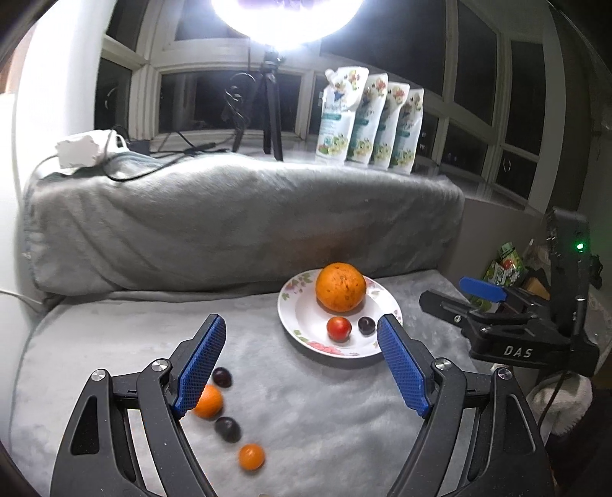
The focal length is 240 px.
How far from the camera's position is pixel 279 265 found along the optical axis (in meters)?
0.345

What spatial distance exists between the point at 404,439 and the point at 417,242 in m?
0.353

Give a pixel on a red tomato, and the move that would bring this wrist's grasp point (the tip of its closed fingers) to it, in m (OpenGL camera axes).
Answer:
(339, 328), offset (0.048, -0.060, -0.157)

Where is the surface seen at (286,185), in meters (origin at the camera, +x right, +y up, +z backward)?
(-0.019, 0.088, -0.292)

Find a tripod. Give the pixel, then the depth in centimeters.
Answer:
[271, 111], 33.8 centimeters

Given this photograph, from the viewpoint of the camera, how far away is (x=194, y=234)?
0.280 m

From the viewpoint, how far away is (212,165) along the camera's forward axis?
0.878ft

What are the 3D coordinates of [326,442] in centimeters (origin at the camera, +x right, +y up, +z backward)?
(2.5, -19.0, -18.0)

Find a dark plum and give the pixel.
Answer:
(367, 325)

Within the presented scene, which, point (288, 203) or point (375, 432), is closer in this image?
point (375, 432)

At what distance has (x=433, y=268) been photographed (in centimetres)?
48.0

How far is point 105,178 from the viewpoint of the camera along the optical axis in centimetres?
22.0

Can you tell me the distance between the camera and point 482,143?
1.268 metres

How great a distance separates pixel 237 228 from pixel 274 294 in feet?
0.424

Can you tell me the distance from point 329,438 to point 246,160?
341 mm

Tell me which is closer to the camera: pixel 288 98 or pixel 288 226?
pixel 288 226

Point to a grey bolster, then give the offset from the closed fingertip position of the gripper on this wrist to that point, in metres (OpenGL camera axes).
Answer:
(244,221), offset (-0.071, 0.076, -0.160)

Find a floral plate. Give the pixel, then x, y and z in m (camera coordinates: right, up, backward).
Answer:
(301, 306), at (0.001, -0.076, -0.340)

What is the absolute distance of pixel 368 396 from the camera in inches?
9.10

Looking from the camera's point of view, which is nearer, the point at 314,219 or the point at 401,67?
the point at 314,219

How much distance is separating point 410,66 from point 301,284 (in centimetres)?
134.6

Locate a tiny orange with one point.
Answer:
[252, 457]

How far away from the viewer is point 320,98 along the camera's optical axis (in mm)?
903
